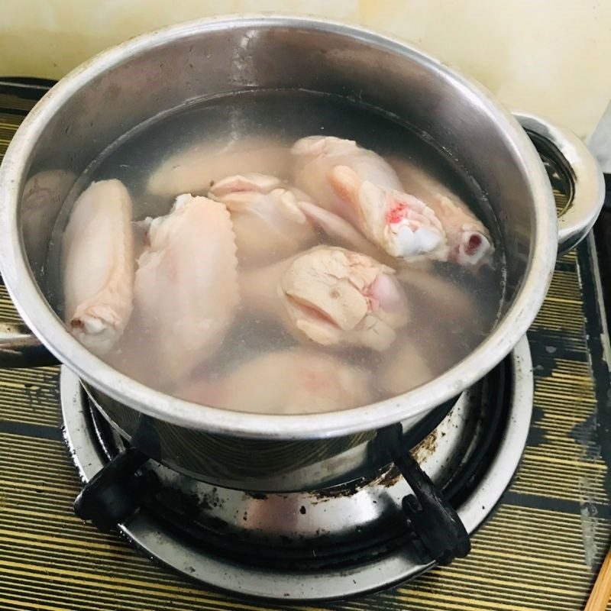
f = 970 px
Operator: length the gas burner please
Give it in mm. Answer in JSON.
Robot: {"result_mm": 201}
